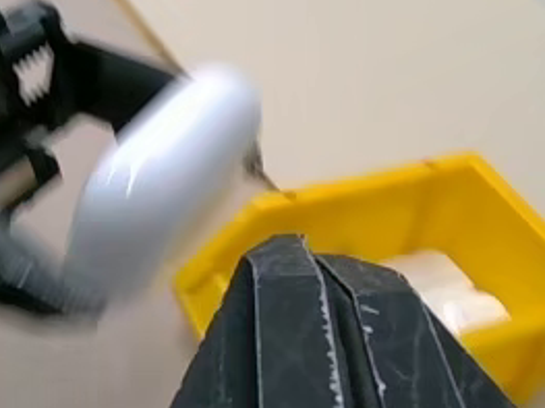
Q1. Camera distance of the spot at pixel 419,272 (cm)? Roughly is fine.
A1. 42 cm.

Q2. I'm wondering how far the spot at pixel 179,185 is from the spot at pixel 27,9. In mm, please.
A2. Around 102 mm.

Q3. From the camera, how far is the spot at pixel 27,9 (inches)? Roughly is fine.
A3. That's 9 in.

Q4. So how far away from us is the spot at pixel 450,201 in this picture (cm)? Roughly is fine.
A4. The spot at pixel 450,201 sits about 44 cm away.

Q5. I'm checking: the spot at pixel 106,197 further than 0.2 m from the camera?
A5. No.

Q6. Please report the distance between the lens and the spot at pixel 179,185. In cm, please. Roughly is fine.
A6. 16 cm or so.

